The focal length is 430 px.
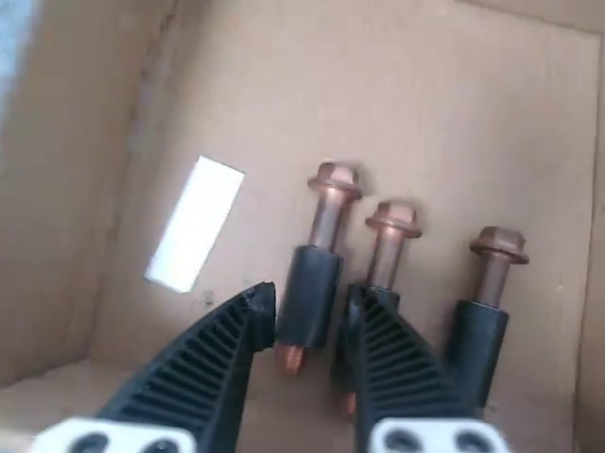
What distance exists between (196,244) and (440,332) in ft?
0.325

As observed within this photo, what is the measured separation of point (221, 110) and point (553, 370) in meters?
0.165

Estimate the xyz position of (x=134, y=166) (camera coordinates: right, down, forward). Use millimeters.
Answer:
(-68, -23, 164)

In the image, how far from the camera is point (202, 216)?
16.4 cm

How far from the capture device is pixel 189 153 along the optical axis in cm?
16.8

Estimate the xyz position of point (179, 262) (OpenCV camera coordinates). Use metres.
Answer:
(-0.050, 0.014, 0.161)

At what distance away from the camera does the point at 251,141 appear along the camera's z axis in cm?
17.2

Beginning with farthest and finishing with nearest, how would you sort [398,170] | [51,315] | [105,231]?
1. [398,170]
2. [105,231]
3. [51,315]

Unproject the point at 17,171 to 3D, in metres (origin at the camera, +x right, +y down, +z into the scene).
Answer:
(-0.075, -0.014, 0.109)

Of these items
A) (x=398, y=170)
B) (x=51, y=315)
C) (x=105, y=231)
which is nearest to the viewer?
(x=51, y=315)

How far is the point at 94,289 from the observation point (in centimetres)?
15.2

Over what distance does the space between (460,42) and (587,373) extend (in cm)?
14.3

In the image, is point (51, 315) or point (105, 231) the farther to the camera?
point (105, 231)

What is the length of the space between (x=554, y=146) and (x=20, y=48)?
0.191 metres

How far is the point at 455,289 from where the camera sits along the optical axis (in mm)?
167

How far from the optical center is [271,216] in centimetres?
16.8

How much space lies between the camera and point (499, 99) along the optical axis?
18.3 cm

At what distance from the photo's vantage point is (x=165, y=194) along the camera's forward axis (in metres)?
0.165

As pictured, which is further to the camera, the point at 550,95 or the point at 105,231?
the point at 550,95

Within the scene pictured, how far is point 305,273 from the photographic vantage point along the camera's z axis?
0.148m

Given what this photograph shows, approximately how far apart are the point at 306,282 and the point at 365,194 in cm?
4.7

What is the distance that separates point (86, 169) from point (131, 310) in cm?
5.4
